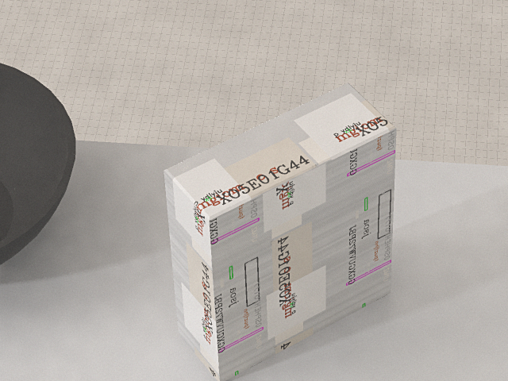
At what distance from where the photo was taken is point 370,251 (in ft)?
2.196

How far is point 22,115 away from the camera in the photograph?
0.736 metres

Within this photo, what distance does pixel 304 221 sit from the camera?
63.6 centimetres

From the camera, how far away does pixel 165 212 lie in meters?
0.728

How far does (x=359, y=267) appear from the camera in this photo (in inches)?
26.45

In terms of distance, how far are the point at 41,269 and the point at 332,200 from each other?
133 mm

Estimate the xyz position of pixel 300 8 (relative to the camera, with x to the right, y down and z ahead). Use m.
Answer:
(0.048, -0.190, 1.928)

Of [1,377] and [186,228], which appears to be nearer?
[186,228]

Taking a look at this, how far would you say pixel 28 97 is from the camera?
0.732 m

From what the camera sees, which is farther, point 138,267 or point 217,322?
point 138,267

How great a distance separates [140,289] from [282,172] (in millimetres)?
106

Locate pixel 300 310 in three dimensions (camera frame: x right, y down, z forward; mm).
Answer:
(17, 43, 667)

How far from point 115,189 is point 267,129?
12.2 centimetres

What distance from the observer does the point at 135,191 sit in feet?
2.417

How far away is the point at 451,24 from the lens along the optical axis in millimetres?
1904

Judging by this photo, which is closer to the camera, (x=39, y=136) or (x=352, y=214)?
(x=352, y=214)

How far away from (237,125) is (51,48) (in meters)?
0.226
